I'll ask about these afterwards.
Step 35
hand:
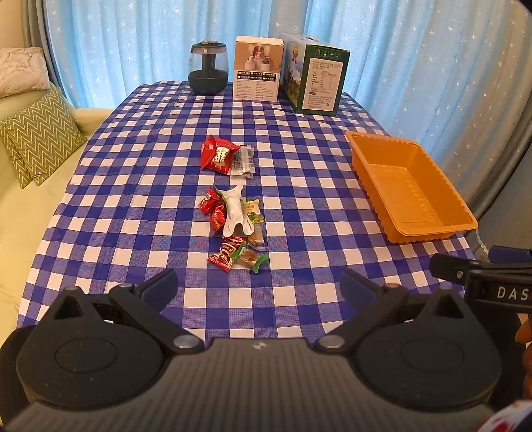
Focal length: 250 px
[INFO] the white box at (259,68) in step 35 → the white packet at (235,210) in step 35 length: 18.8 in
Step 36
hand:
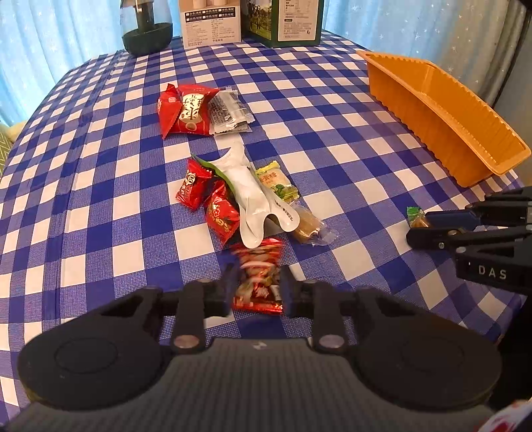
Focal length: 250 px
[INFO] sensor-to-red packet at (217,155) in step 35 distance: 17.3 in
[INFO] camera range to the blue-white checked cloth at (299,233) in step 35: 14.8 in
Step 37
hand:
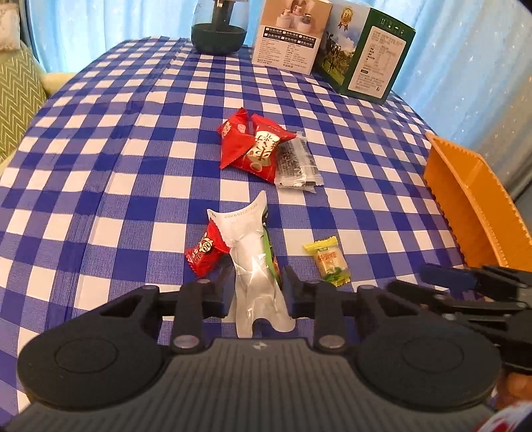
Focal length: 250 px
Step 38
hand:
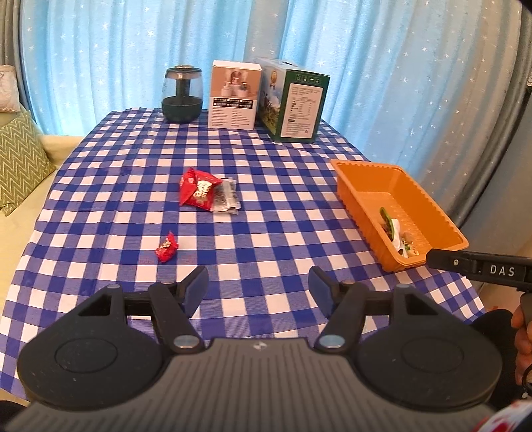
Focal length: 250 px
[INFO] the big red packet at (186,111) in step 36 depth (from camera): 9.7 in
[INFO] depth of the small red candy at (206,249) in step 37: 6.6 in
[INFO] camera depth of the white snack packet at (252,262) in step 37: 5.9 in
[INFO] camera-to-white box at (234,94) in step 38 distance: 24.6 in
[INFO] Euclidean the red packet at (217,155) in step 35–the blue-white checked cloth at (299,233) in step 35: 8.0 in
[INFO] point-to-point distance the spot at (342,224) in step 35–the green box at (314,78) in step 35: 16.2 in
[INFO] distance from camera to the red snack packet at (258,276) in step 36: 6.2 in
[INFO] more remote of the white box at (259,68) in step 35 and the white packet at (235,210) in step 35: the white box
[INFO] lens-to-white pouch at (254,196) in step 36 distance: 7.2 in
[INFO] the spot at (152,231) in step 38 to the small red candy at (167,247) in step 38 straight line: 2.4 in
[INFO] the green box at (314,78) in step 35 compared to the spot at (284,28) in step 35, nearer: the green box at (314,78) in step 35
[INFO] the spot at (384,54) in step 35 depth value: 29.8 in
